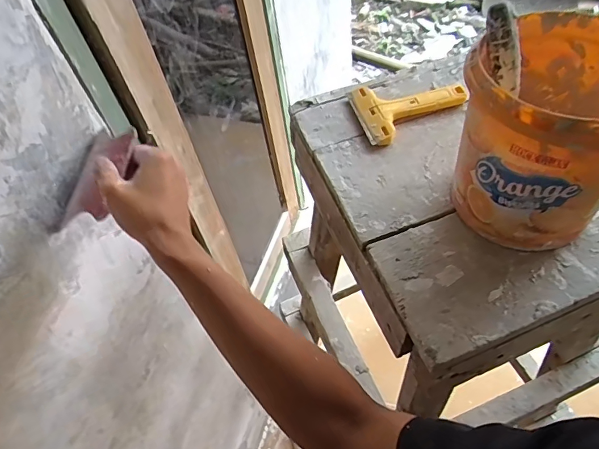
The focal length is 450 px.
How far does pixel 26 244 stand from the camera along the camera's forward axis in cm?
46.8

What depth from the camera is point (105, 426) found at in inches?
25.11

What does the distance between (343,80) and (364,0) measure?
1.465 metres

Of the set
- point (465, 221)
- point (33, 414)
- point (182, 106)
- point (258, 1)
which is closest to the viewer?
point (465, 221)

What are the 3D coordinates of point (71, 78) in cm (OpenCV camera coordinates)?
(-22.7, -14.6, 48.2)

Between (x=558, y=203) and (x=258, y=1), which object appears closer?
(x=558, y=203)

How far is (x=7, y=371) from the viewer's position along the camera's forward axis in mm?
471

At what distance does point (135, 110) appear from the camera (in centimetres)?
57.2

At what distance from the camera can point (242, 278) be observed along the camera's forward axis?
98.4 centimetres

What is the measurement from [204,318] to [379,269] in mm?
173

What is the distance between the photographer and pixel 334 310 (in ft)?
2.528

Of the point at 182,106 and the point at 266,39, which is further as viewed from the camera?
the point at 266,39

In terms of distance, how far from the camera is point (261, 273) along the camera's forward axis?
3.629 ft

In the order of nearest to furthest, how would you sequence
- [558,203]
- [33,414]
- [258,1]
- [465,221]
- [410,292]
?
1. [558,203]
2. [410,292]
3. [465,221]
4. [33,414]
5. [258,1]

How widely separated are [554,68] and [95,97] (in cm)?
47.9

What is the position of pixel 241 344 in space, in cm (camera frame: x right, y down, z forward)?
(-5.1, 10.8, 40.0)

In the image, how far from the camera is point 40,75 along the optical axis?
448mm

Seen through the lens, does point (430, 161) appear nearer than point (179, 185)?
No

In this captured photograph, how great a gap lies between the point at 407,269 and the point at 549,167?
155 millimetres

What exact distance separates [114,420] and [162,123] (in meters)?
0.426

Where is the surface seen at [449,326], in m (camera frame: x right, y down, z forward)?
(0.135, 0.092, 0.386)

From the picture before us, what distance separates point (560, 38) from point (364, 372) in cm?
52.8

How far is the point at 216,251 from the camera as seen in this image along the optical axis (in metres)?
0.845
